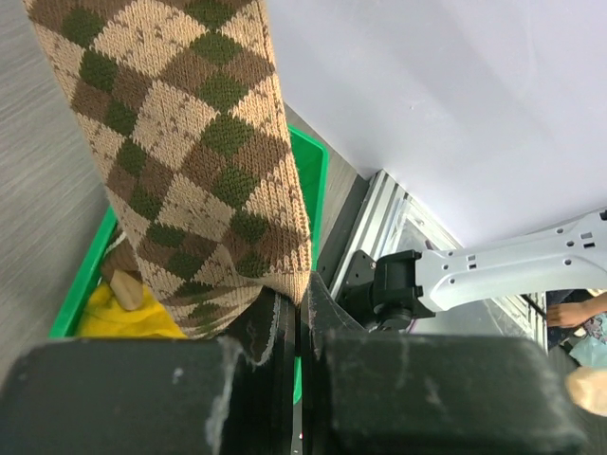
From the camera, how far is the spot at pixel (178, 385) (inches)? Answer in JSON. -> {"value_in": 1.2}
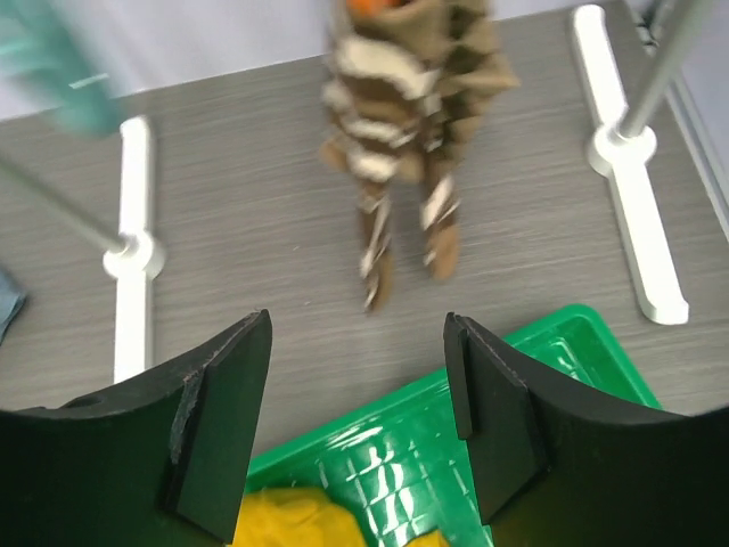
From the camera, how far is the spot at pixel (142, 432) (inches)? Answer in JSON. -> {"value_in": 2.6}
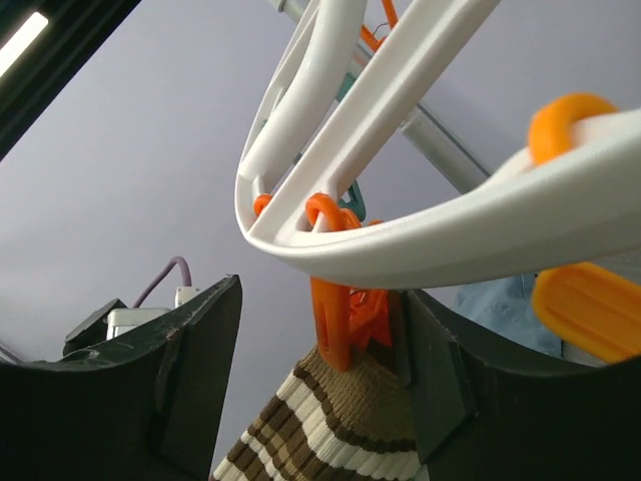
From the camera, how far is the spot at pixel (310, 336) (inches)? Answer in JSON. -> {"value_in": 35.7}
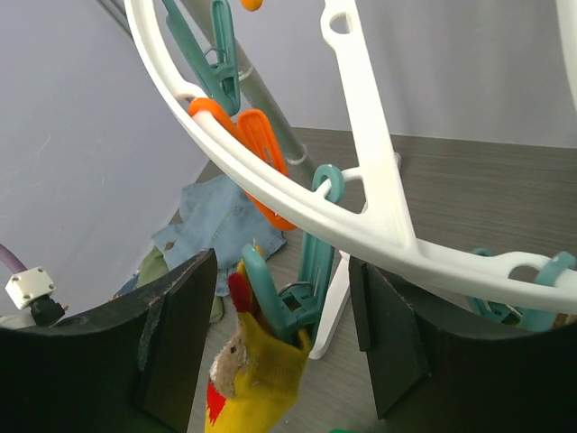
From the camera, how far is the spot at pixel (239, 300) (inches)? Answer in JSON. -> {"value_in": 5.3}
